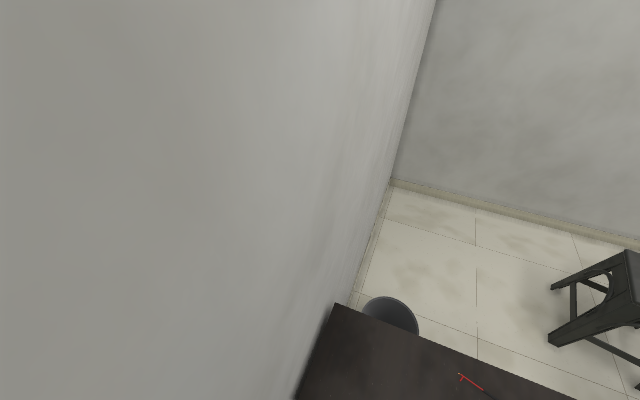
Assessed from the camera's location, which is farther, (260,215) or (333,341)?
(333,341)

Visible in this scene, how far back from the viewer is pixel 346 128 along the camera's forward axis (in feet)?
1.040

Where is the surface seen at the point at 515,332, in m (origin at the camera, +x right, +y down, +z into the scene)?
(0.985, 0.668, 1.311)

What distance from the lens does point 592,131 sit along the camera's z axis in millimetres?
1362

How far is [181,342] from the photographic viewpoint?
0.420 feet

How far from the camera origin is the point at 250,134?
0.439 feet

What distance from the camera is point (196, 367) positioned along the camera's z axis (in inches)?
5.81

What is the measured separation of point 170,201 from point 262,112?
0.221ft

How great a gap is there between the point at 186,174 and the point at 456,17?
1.634 m

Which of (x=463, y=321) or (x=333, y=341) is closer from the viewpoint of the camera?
(x=333, y=341)

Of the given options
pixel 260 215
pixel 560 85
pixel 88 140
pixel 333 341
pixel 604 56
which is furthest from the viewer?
pixel 560 85

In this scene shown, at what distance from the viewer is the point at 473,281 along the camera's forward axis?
4.941ft

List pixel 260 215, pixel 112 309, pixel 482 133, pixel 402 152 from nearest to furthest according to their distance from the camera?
pixel 112 309 < pixel 260 215 < pixel 482 133 < pixel 402 152

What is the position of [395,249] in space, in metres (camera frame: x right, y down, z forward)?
(0.481, 0.315, 1.657)

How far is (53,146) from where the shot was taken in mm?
61

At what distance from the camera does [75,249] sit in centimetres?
7.2

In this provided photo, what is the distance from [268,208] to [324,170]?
11.5 cm

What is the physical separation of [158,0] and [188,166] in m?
0.052

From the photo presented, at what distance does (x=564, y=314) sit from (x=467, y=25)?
1573mm

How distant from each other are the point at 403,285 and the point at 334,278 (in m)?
1.033

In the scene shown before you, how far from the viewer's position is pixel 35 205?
61 millimetres

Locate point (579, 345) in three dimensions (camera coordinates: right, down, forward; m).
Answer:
(1.268, 0.711, 1.271)

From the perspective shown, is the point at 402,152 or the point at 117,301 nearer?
the point at 117,301
